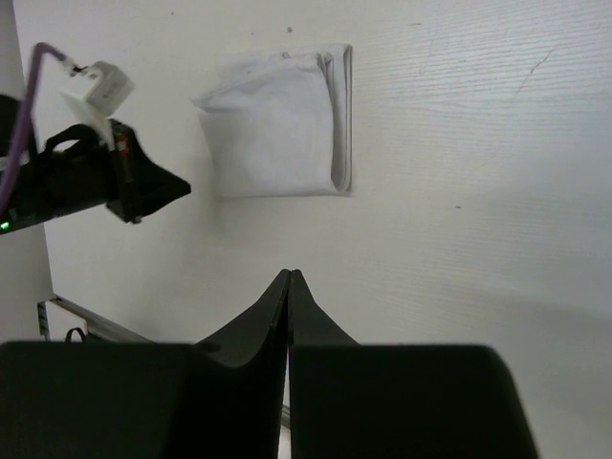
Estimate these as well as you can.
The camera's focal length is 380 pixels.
distant one of pixel (446, 135), pixel (202, 120) = pixel (202, 120)
greater camera distance (pixel (192, 252), pixel (438, 146)) = pixel (192, 252)
pixel (192, 252) / pixel (202, 120) distance = 199 mm
